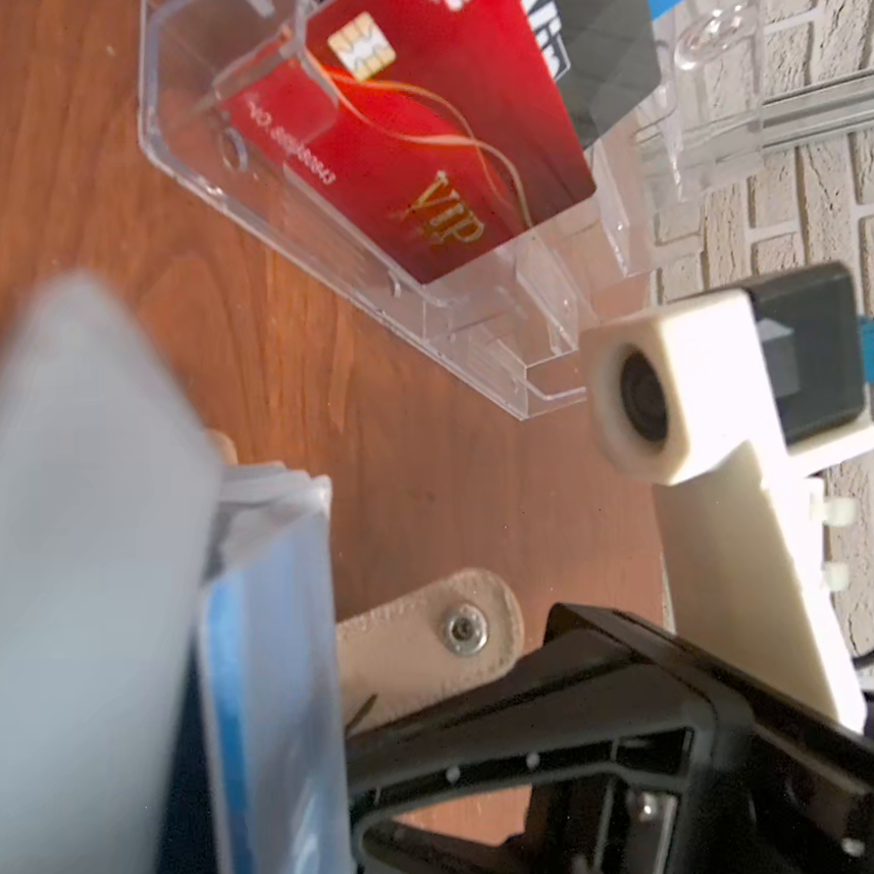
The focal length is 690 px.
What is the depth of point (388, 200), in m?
0.160
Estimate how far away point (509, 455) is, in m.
0.268
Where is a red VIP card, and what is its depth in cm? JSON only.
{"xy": [414, 119], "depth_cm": 14.0}
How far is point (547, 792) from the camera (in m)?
0.152
